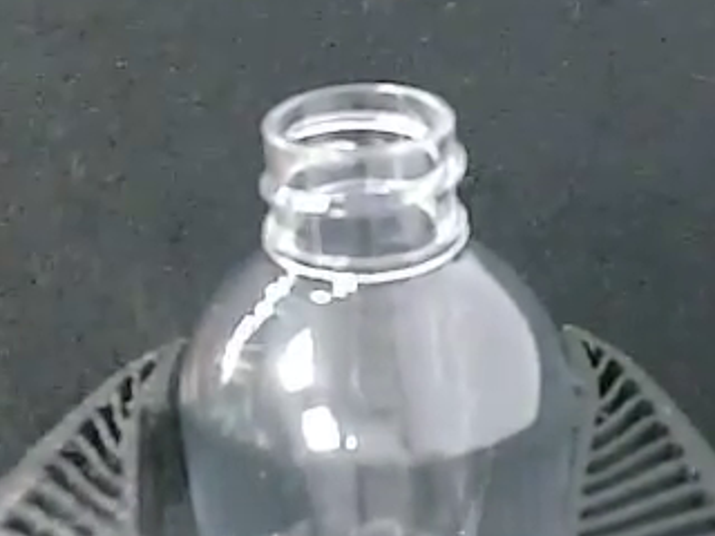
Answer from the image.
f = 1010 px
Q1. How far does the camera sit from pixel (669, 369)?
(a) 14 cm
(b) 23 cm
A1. (b) 23 cm

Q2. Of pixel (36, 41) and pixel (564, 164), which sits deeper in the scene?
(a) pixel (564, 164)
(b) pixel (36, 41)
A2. (b) pixel (36, 41)

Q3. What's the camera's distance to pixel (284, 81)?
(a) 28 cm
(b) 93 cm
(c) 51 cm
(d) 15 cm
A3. (a) 28 cm

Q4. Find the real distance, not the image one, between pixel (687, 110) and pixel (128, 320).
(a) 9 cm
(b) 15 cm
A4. (b) 15 cm

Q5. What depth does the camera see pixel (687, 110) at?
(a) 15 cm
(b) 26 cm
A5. (b) 26 cm

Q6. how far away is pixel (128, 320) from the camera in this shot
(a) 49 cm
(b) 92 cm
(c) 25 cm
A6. (c) 25 cm

